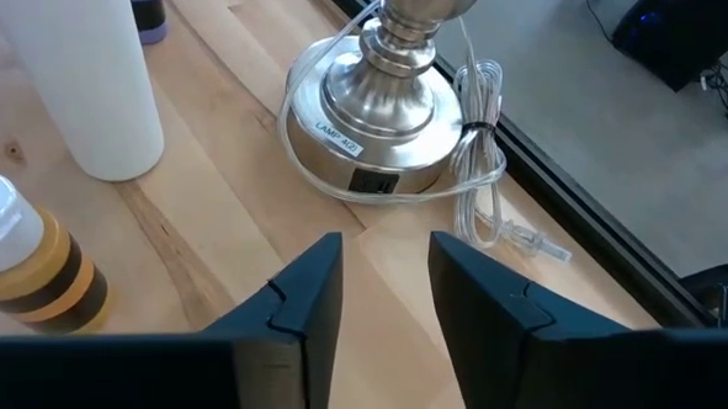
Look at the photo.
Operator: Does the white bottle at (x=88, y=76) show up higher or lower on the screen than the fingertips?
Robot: higher
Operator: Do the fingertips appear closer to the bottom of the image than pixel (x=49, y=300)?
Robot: no
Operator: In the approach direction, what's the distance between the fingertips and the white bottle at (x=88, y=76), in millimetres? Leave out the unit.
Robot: 82
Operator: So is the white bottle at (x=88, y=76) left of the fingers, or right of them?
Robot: left
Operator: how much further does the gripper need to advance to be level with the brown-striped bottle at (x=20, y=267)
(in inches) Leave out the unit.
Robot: 0.6
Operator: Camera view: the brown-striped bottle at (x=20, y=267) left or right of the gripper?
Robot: left
